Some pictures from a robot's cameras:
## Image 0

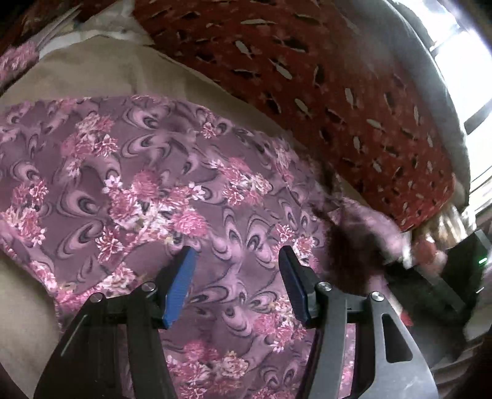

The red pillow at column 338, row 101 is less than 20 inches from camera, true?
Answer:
Yes.
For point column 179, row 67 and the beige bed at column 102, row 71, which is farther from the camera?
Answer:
Point column 179, row 67, it's more distant.
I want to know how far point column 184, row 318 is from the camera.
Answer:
4.3 inches or so.
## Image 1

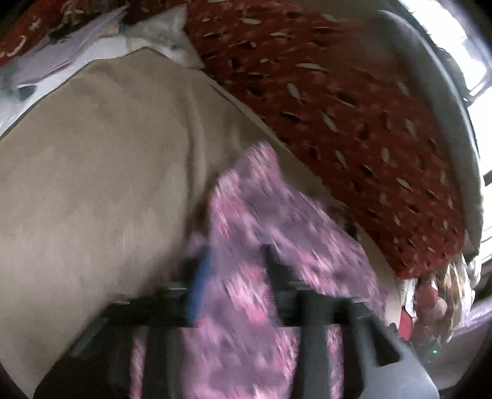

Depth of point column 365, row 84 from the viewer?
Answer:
Roughly 7.5 inches from the viewpoint.
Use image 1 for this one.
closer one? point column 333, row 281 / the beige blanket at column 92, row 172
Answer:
Pretty sure it's the beige blanket at column 92, row 172.
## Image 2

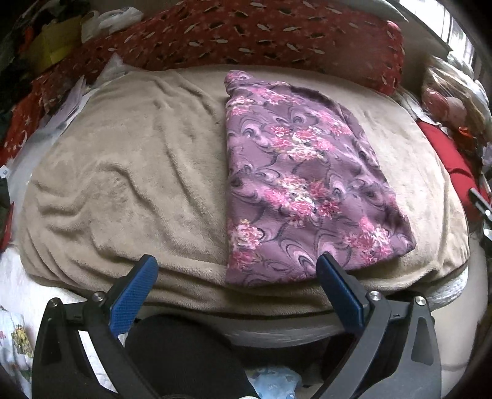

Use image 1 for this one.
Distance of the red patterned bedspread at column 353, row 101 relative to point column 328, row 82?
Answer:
1.9 inches or so.
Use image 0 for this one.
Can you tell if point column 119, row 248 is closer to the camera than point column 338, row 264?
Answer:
Yes.
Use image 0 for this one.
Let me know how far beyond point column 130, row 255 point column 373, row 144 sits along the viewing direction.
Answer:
By about 8.5 inches.
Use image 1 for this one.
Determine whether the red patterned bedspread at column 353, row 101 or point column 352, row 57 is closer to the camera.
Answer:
Point column 352, row 57, it seems.
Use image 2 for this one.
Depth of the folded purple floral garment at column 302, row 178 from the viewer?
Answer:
Roughly 7.6 inches.
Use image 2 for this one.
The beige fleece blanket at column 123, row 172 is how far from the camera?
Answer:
8.4 inches, roughly.
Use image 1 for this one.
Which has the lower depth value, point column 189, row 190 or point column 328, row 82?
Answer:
I'd say point column 189, row 190.
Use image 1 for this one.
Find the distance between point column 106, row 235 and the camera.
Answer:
4.6 inches.
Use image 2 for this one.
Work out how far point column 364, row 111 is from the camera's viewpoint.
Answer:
Roughly 13.4 inches from the viewpoint.
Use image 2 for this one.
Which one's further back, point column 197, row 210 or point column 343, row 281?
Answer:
Point column 197, row 210 is the more distant one.
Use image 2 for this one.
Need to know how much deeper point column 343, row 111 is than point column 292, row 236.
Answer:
About 3.6 inches.
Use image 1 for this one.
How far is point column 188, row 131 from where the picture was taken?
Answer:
It's about 7.4 inches away.
